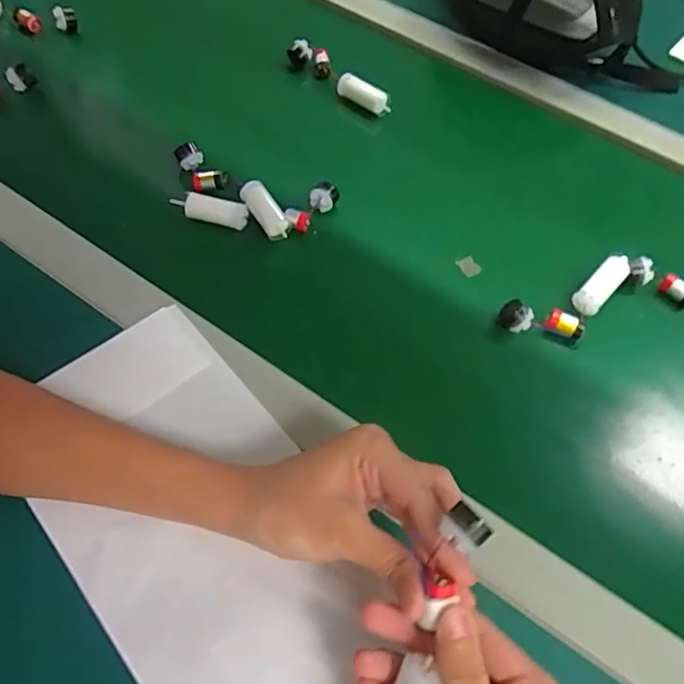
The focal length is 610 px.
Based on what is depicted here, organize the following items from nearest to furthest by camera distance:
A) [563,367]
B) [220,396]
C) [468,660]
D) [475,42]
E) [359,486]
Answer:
[468,660] → [359,486] → [220,396] → [563,367] → [475,42]

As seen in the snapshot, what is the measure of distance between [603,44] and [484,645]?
1.877 feet

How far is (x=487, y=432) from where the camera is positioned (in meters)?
0.499

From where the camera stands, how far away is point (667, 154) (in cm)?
60.3

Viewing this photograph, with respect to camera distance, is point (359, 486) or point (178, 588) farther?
point (178, 588)

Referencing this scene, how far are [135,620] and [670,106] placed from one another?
686 mm

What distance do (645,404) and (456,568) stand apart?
26.2cm

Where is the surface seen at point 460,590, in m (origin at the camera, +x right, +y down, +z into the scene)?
(0.056, 0.118, 0.289)

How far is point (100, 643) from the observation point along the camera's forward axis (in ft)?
1.230

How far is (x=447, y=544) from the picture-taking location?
0.289 m

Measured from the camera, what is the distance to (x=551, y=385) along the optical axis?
478mm

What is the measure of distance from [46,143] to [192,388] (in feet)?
1.166

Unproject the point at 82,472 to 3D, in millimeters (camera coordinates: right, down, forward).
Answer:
(-148, 74, 347)

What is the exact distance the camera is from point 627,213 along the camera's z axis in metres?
0.606

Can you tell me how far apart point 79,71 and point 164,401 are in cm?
44.3

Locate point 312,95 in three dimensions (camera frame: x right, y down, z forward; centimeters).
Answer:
(-3.1, -25.9, 64.2)

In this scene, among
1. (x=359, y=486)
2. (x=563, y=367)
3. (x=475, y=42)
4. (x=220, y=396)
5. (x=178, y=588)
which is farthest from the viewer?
(x=475, y=42)

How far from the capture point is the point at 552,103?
64.7cm

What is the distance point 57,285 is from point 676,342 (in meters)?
0.493

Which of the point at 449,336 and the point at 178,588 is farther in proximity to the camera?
the point at 449,336

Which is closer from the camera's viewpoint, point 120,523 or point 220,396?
point 120,523

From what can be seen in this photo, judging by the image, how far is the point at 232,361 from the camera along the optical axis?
1.441 feet

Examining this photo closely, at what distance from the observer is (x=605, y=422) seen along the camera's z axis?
1.549ft
